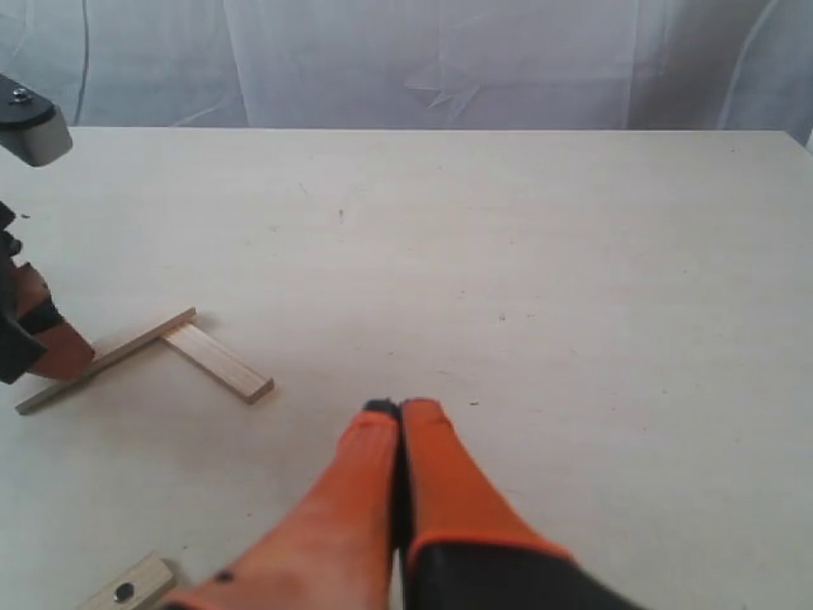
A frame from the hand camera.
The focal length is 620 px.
> Quick one: gripper-relative move to the holed stick at (x=127, y=587), all three components, in inches? Return JSON. Count right and up and forward as positive.
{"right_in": -4.6, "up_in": -5.8, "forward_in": 4.3}
